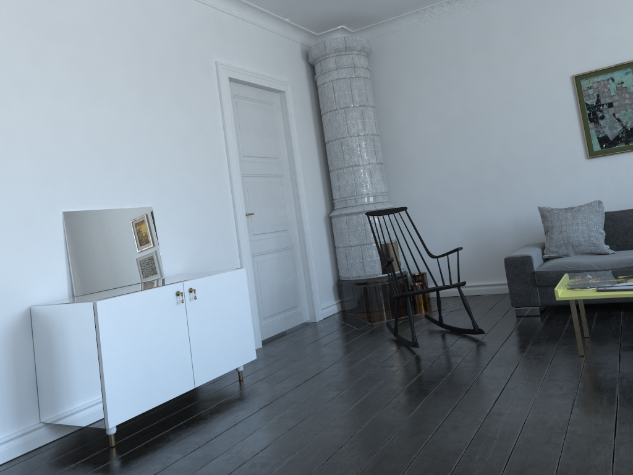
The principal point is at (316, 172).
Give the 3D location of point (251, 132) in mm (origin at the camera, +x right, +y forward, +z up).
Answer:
(-608, 5122, 381)

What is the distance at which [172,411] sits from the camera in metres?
3.17

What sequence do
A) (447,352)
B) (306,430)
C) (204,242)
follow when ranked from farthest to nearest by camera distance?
(204,242), (447,352), (306,430)

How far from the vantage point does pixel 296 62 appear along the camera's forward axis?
5.97 metres

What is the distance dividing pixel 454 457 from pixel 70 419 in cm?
192

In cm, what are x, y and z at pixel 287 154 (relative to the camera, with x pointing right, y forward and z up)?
(-30, 559, 19)

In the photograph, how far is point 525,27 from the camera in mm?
5463

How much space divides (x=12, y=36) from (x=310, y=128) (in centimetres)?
333

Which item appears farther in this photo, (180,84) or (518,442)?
(180,84)

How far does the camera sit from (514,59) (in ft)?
18.1

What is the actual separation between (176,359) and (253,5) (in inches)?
133

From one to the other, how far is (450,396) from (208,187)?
2.46 metres

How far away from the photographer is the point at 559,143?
5.30 m

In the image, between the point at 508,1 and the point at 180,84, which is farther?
the point at 508,1

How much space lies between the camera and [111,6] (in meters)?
3.83

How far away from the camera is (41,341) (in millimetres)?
2909

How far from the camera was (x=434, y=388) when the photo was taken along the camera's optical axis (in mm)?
2933

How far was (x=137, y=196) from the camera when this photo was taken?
147 inches

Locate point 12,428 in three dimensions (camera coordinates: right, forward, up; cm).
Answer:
(-156, 279, -131)

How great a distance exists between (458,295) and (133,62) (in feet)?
13.0

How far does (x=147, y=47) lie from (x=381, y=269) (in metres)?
3.12

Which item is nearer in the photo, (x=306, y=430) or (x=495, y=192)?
(x=306, y=430)

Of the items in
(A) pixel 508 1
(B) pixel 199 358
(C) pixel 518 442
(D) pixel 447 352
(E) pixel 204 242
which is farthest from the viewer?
(A) pixel 508 1
